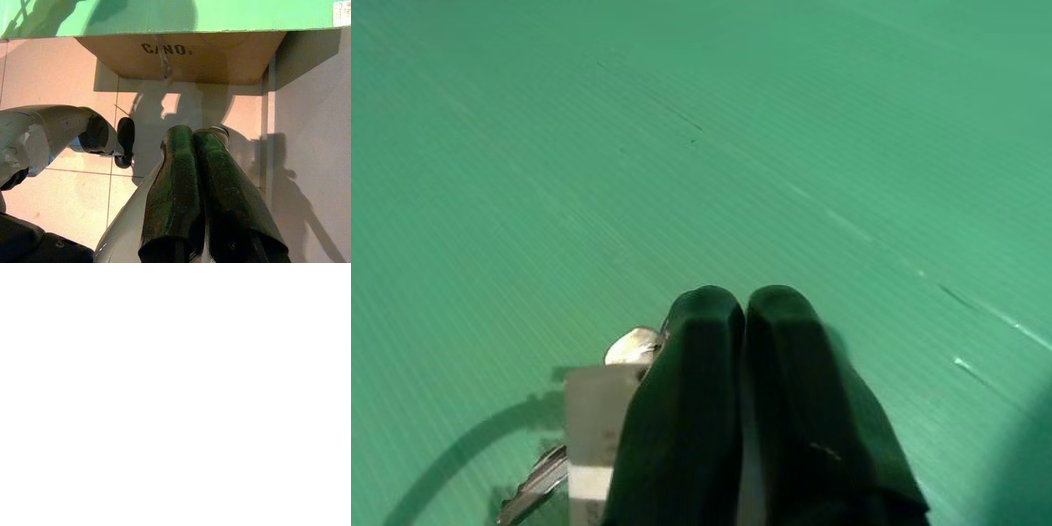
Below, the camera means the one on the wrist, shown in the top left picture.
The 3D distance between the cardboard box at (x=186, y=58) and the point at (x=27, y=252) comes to 43 centimetres.
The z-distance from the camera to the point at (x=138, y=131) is 72 centimetres.
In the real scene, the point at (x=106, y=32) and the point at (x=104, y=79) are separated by 48 centimetres, point to point.
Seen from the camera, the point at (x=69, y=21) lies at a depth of 31 centimetres.
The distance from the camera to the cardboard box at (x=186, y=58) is 50 centimetres.
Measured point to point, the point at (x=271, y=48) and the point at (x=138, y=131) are 45 centimetres apart.
